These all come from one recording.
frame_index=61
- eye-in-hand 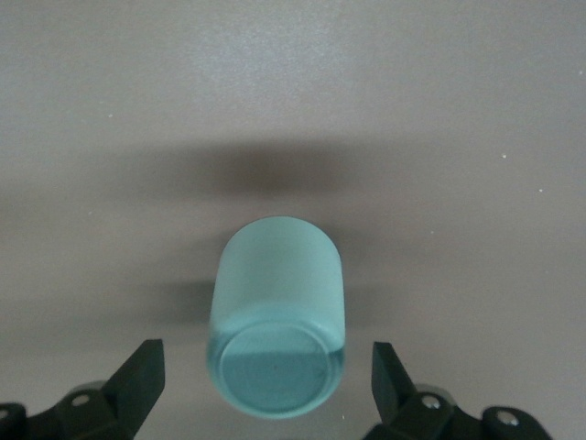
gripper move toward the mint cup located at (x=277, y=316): right by 0.4 cm, up by 2.7 cm and back by 2.7 cm
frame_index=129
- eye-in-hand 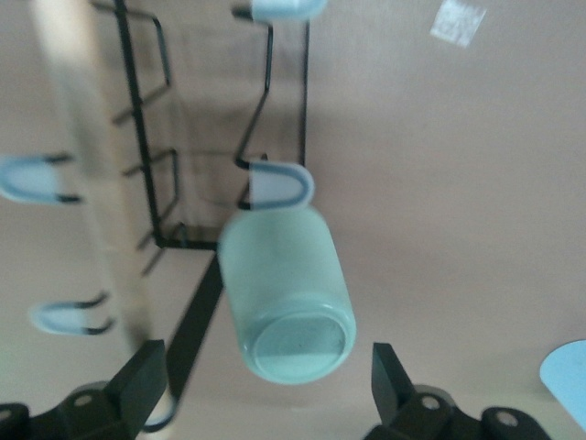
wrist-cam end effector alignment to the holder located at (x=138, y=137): left by 11.3 cm and up by 11.2 cm
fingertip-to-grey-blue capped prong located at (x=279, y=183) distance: 7.9 cm
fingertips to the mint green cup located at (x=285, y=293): right by 0.6 cm, up by 2.4 cm and forward by 0.9 cm
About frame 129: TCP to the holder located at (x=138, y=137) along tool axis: 13.3 cm
